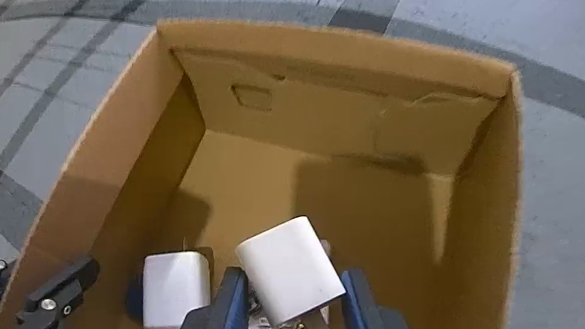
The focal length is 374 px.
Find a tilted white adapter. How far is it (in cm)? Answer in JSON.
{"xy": [290, 270], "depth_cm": 11.5}
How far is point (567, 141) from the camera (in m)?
0.257
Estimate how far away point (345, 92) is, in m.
0.215
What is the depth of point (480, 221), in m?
0.181
